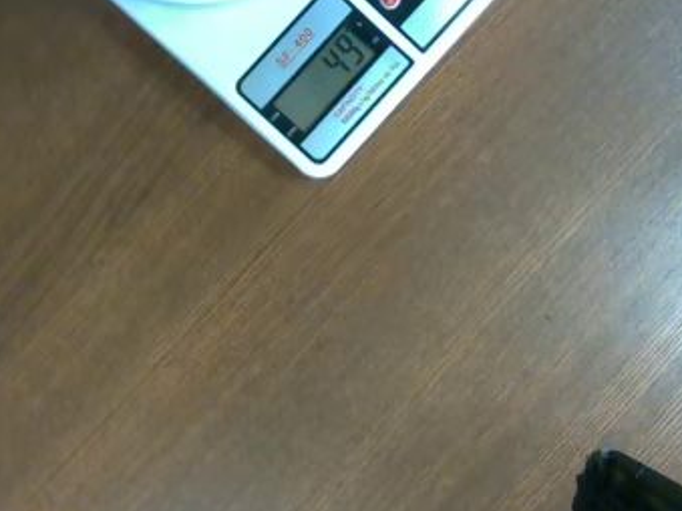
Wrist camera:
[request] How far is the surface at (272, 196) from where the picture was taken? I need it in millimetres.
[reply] about 323mm
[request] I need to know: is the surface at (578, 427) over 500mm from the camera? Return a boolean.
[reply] false
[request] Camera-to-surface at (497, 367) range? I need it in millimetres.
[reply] about 325mm
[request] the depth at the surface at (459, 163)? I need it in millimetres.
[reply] about 329mm
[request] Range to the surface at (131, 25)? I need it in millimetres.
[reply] about 324mm
